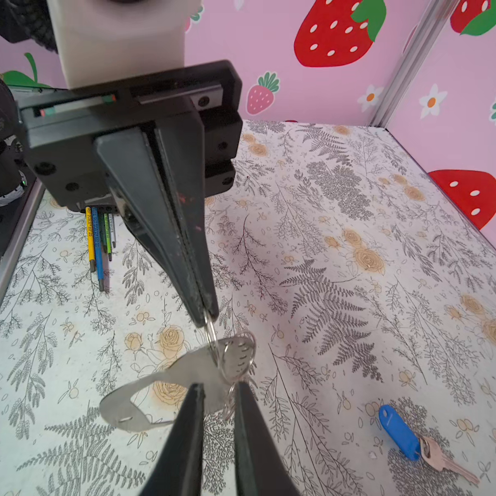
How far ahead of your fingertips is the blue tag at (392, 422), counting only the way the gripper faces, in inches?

4.0 in

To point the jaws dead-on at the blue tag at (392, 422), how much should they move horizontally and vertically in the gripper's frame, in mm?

169 mm to the right, then 178 mm down

